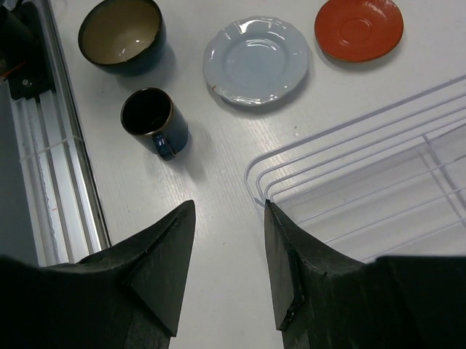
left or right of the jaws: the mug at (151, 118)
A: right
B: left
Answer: B
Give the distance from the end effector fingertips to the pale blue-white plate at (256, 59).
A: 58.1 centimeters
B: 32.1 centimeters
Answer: B
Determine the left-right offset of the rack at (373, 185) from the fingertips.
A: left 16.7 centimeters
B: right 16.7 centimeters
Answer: B
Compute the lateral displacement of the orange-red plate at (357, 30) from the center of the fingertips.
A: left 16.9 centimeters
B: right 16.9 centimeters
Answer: B
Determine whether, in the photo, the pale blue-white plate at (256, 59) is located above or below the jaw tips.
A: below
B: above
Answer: B
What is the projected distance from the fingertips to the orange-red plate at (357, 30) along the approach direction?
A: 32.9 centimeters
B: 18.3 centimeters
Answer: A
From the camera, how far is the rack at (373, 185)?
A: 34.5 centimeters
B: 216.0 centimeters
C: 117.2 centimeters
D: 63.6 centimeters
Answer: A
